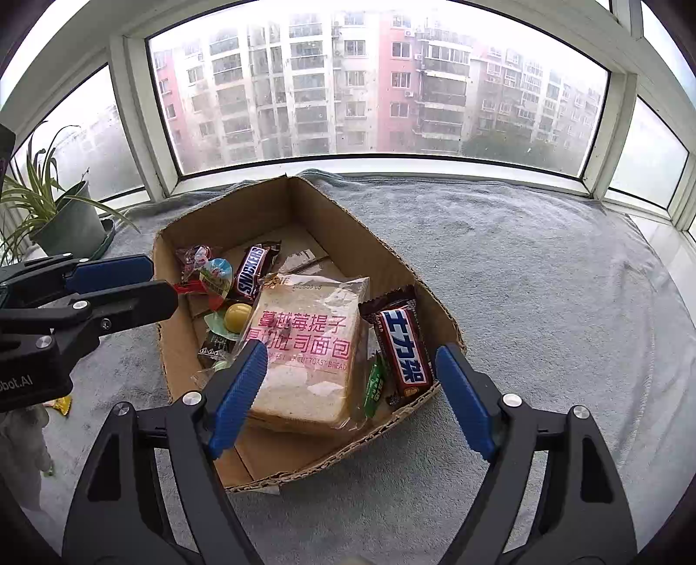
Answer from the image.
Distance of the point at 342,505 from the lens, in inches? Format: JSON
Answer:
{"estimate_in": 4.9}
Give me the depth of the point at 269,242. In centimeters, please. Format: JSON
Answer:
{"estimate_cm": 26.8}
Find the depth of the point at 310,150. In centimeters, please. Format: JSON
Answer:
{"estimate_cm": 39.0}
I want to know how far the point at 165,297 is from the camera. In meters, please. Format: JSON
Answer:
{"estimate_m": 0.097}
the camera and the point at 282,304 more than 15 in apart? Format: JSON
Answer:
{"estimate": false}
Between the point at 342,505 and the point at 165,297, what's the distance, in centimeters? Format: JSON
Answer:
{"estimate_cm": 15.9}
